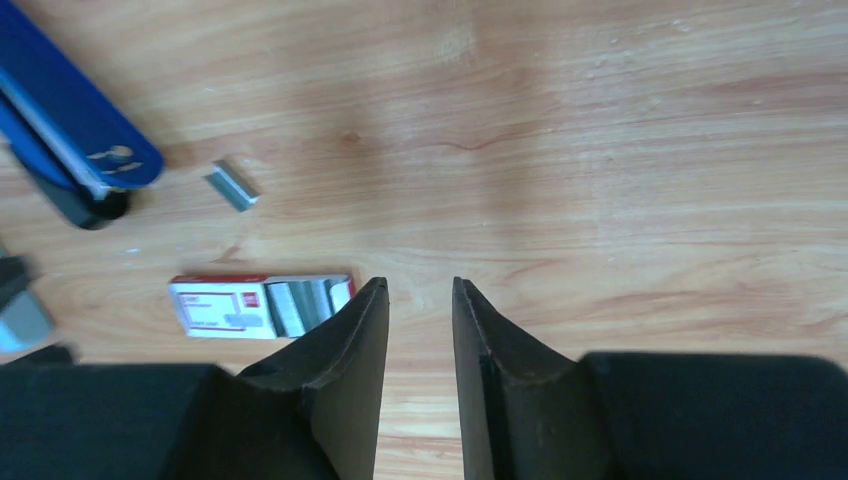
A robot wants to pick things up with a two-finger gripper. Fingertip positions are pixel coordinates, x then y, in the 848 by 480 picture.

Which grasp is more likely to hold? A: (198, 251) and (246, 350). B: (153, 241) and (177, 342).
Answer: A

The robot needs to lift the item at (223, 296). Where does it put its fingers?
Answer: [[253, 258], [277, 345]]

